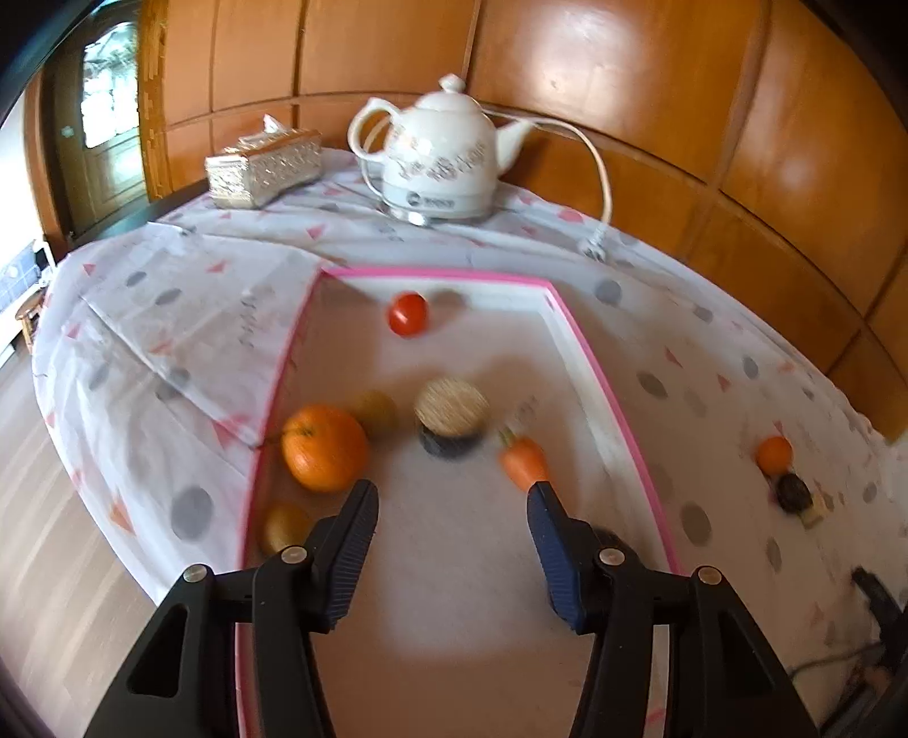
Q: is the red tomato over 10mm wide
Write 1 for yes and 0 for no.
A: 1
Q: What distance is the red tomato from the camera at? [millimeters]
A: Somewhere near 231mm.
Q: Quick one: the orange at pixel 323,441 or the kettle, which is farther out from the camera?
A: It would be the kettle.
